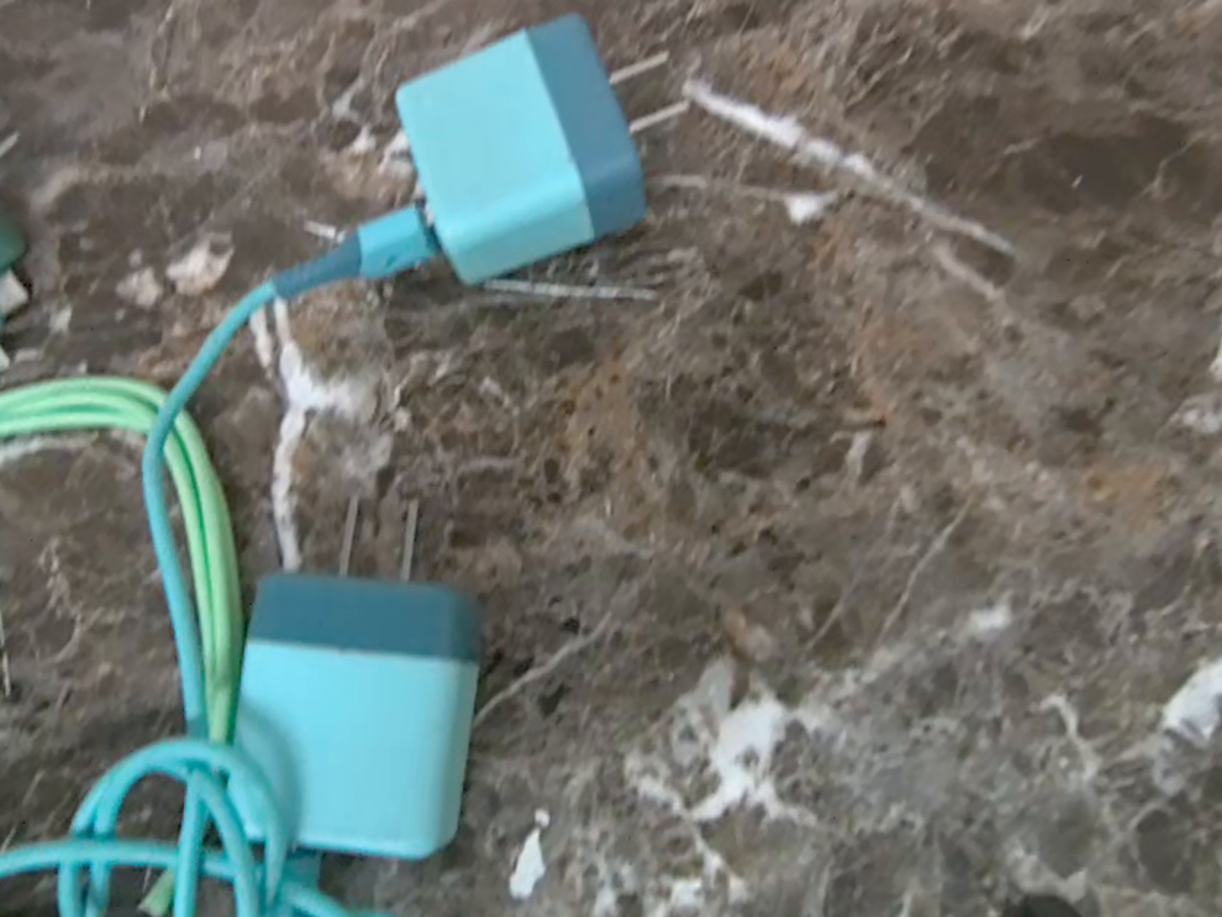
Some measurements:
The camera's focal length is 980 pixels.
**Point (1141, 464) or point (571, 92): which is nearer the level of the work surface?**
point (1141, 464)

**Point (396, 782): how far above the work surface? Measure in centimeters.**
2.4 cm

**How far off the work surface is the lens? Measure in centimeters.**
20.8 cm

